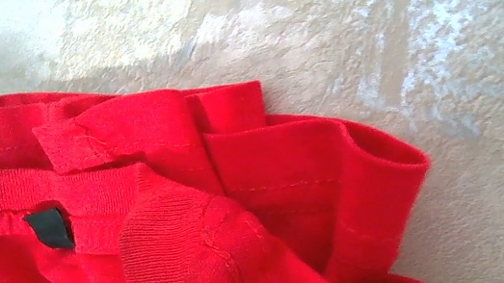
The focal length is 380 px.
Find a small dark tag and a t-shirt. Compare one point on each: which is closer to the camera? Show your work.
Small dark tag: at (51, 227), depth ≈ 12.6 cm
T-shirt: at (281, 191), depth ≈ 9.1 cm
Comparison: 9.1 < 12.6
Closer to the camera: t-shirt
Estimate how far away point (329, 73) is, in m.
0.09
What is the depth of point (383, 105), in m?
0.09
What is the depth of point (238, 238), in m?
0.07
